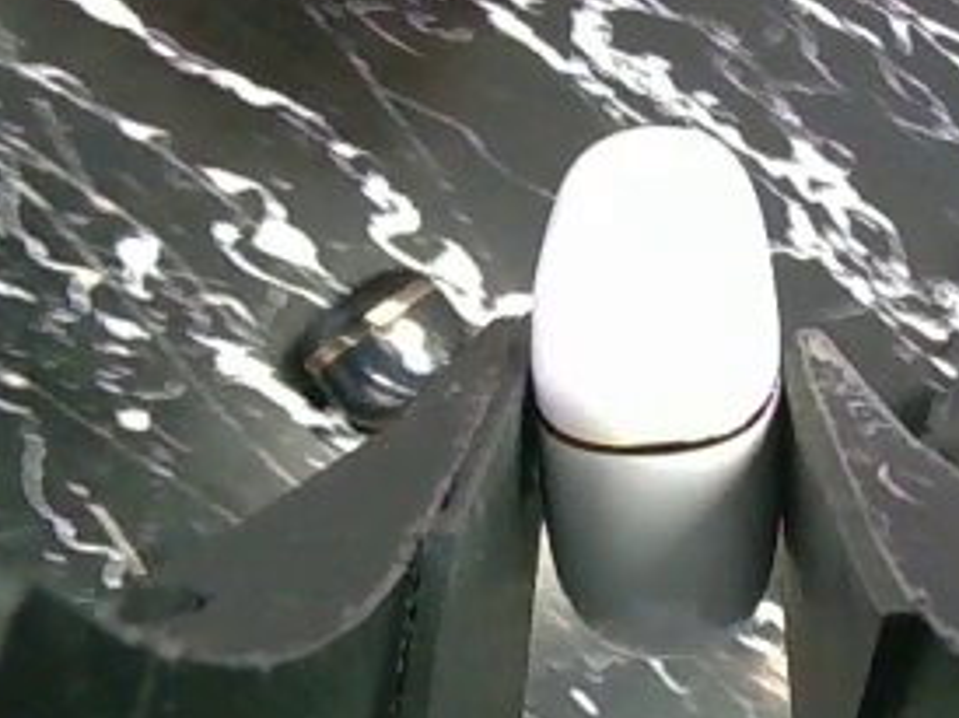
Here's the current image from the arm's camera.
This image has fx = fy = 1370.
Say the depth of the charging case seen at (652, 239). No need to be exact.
13 centimeters
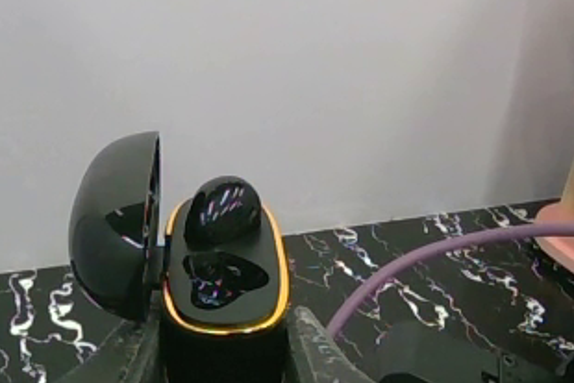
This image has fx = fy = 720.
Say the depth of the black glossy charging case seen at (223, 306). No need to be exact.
13 centimeters
